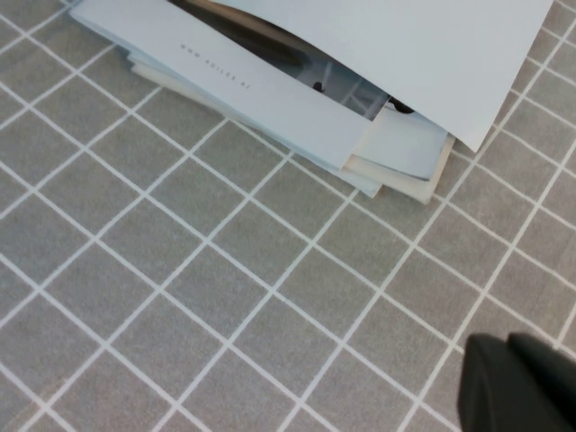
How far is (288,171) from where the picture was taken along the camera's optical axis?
0.344 meters

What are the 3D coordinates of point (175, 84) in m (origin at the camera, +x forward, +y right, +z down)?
(0.357, -0.072, -0.094)

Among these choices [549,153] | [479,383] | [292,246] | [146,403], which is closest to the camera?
[479,383]

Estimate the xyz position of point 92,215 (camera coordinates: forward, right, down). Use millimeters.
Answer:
(314, -111, -7)

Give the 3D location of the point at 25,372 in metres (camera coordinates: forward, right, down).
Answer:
(0.272, -0.129, 0.071)

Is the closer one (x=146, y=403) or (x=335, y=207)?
(x=146, y=403)

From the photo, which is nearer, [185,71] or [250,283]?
[250,283]

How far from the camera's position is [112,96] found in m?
0.352

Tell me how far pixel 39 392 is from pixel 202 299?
9.0 centimetres

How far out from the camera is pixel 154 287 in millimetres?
299

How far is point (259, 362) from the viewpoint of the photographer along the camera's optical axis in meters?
0.288

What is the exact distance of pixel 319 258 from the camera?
1.048ft

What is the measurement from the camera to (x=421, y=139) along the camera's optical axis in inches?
13.94

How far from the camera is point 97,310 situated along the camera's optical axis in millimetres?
290

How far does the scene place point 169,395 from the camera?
27.5cm

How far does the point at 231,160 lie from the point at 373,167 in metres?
0.089

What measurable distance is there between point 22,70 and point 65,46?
0.105 feet

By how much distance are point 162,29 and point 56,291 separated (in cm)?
18.5

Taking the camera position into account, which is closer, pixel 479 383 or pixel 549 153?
pixel 479 383

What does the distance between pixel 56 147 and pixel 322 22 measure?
0.188 metres

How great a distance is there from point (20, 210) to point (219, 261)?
0.378 feet

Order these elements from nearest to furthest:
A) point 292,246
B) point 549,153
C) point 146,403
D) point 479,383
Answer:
1. point 479,383
2. point 146,403
3. point 292,246
4. point 549,153

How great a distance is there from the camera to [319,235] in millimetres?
326
